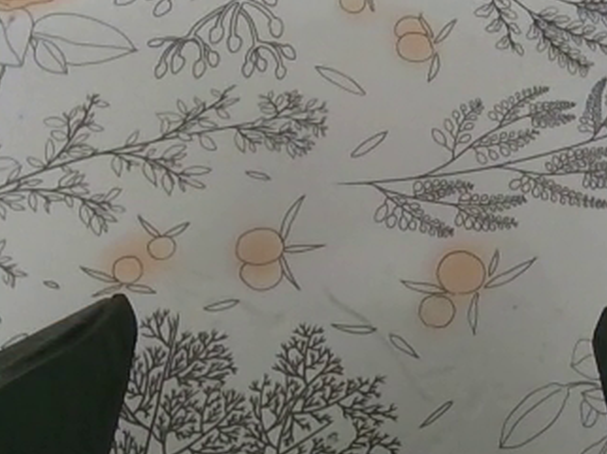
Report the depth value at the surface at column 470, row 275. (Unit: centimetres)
17.4 cm from the camera.
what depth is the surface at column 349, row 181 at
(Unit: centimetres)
Roughly 18.0 cm from the viewpoint.
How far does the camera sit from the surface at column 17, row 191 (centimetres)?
I'd estimate 18.0 cm.
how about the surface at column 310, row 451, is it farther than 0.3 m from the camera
No.
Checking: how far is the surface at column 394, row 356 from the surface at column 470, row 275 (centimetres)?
2.7 cm or so.
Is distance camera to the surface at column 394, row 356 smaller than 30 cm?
Yes.
